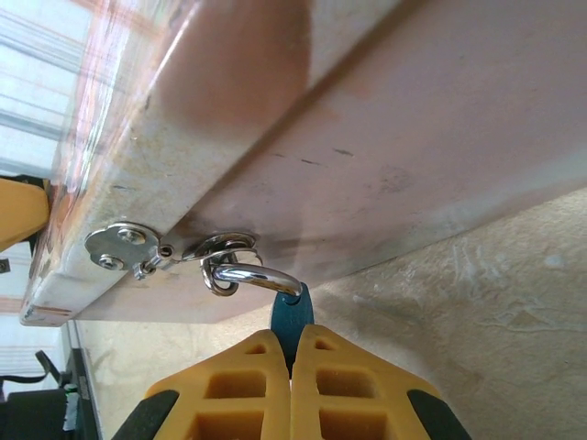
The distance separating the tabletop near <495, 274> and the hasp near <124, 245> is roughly 86 mm.
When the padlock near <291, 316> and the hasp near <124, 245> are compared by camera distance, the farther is the padlock.
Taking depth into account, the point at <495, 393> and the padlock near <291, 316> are 51 mm apart.
